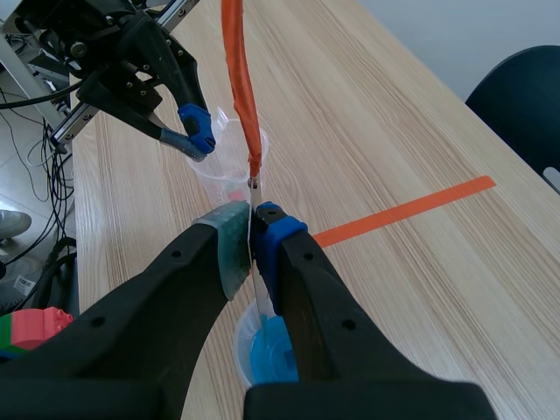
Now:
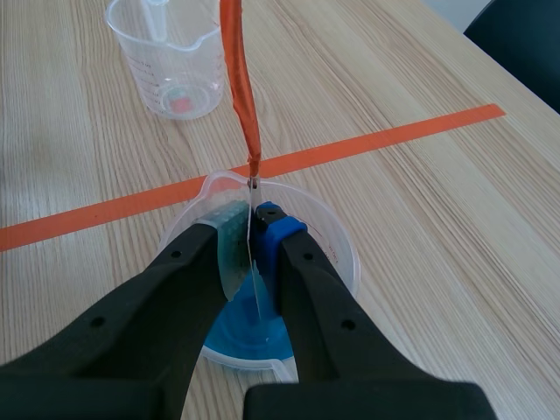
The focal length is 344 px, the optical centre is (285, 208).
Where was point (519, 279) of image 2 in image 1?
[490, 334]
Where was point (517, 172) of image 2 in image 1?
[500, 240]
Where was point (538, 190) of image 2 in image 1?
[516, 256]
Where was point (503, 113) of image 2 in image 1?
[494, 184]
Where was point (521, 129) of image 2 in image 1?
[508, 198]
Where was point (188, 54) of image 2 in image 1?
[241, 181]
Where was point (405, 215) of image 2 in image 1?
[403, 283]
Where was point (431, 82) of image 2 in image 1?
[433, 158]
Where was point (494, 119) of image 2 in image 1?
[485, 191]
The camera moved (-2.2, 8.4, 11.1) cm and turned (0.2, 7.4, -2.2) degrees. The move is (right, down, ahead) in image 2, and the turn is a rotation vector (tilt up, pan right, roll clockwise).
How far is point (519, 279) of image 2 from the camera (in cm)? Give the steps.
Match in image 1: (490, 334)
Lens distortion: small
Corrected for the turn = (490, 334) rotated by (-0.2, -7.4, 2.2) degrees = (429, 334)
Parallax in x = 429 − 519 = -90 px
Pixels from centre = 429 − 285 = 144 px
Depth = (focal length × move right − pixels from centre × move ahead) / parallax = (344 × (-2.2) − 144 × 11.1) / (-90) = (-756.8 − 1598.4) / (-90) = -2355.2 / (-90) = 26.2 cm
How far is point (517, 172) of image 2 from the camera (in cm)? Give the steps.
Match in image 1: (500, 240)
Lens distortion: small
Corrected for the turn = (500, 240) rotated by (-0.2, -7.4, 2.2) degrees = (441, 246)
Parallax in x = 441 − 517 = -76 px
Pixels from centre = 441 − 285 = 156 px
Depth = (focal length × move right − pixels from centre × move ahead) / parallax = (344 × (-2.2) − 156 × 11.1) / (-76) = (-756.8 − 1731.6) / (-76) = -2488.4 / (-76) = 32.7 cm
